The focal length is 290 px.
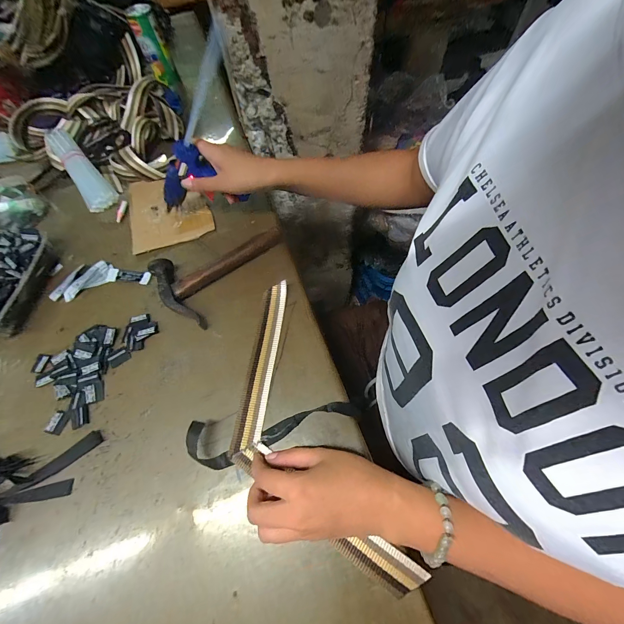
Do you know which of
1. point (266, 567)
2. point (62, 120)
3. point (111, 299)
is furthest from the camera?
point (62, 120)

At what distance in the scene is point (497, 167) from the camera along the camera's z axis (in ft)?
0.633

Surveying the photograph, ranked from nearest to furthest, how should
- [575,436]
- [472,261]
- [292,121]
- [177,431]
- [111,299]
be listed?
[575,436]
[472,261]
[177,431]
[111,299]
[292,121]

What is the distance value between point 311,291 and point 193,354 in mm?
632

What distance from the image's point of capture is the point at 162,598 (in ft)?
0.852

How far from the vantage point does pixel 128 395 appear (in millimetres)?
348

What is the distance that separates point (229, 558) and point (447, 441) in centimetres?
22.8

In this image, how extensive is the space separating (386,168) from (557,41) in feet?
0.750

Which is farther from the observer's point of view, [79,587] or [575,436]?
[79,587]

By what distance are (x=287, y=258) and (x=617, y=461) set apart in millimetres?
376

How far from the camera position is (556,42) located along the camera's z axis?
0.175 meters

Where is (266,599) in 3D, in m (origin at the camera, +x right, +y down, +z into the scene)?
(-0.040, 0.253, 0.255)

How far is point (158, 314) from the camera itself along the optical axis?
39.6cm

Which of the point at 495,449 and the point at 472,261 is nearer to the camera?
the point at 495,449

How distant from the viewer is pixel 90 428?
1.094 ft

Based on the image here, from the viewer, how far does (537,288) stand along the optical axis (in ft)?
0.532

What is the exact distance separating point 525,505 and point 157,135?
2.380 ft

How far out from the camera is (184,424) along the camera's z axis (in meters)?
0.329

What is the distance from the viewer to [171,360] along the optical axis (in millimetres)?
366

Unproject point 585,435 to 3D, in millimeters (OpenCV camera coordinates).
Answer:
(134, 61, 141)

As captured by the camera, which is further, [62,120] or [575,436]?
[62,120]

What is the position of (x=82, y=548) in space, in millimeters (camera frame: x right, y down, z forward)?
(-222, 228, 281)

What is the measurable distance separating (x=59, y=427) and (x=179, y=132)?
0.565 m
